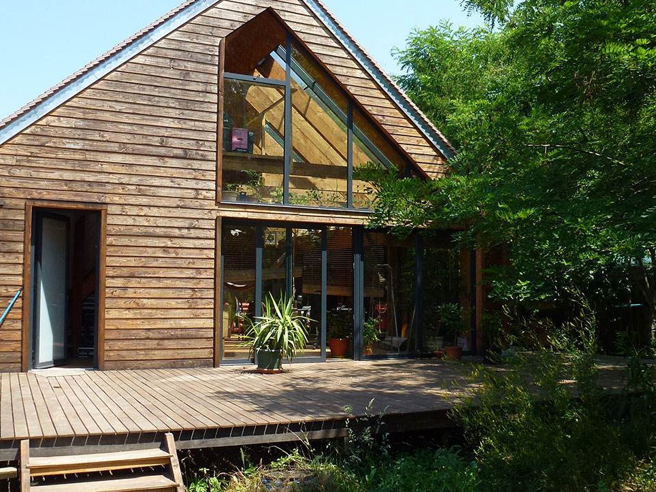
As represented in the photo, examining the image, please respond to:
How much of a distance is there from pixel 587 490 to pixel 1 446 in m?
3.83

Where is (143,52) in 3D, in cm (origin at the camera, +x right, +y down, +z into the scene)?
(-248, -260, 864)

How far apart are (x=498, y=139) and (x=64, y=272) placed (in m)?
6.20

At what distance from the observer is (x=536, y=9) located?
1111 cm

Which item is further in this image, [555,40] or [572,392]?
[555,40]

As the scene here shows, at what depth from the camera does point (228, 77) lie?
30.2 feet

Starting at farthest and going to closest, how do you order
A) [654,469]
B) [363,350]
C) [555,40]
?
[363,350] > [555,40] > [654,469]

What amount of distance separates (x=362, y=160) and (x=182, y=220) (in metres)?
2.94

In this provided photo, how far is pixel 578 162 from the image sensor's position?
22.5 feet

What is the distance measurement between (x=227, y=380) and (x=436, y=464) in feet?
11.2

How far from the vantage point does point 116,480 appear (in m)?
4.44

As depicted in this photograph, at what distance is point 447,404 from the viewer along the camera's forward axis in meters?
5.91

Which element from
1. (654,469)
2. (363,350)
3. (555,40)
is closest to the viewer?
(654,469)

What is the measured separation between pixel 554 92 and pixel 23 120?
6.36 meters

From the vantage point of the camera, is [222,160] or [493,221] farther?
[222,160]

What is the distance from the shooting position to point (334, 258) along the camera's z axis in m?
9.60

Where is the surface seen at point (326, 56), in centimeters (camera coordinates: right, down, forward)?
(-3, -281, 970)

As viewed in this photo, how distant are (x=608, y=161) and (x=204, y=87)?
5.27m

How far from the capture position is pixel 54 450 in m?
4.48

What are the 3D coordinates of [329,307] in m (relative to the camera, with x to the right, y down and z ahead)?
(0.02, 0.90, 9.51)

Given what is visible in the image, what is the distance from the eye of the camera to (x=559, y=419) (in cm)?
462

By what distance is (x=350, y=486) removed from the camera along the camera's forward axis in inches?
179
